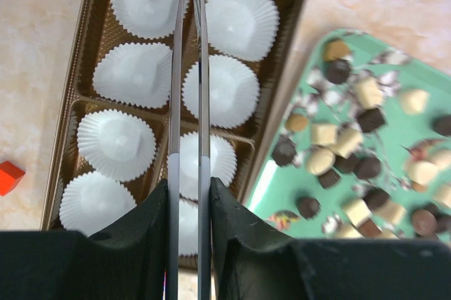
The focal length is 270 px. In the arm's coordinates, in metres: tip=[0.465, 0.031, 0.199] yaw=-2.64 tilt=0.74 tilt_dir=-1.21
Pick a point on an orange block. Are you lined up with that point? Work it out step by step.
Orange block: at (3, 177)
Spot straight below the gripper: (171, 144)
Gap right in the picture ~ -0.181 m
Gap up in the picture ~ -0.031 m
Picture right, in the arm's axes = (cos(yaw), sin(yaw)) = (cos(-2.64), sin(-2.64)) = (-0.877, -0.481)
Picture up, in the arm's axes = (-sin(yaw), cos(yaw)) = (0.481, -0.877)
Move = gap right * picture right + gap up * picture up = -0.181 * (-0.877, -0.481) + (-0.031) * (0.481, -0.877) = (0.144, 0.114) m
Target = tip + move = (0.465, 0.031) + (0.144, 0.114) = (0.609, 0.145) m
Distance to move = sqrt(0.144**2 + 0.114**2) = 0.184 m
Lined up (within 0.02 m)? 0.184 >= 0.02, so no
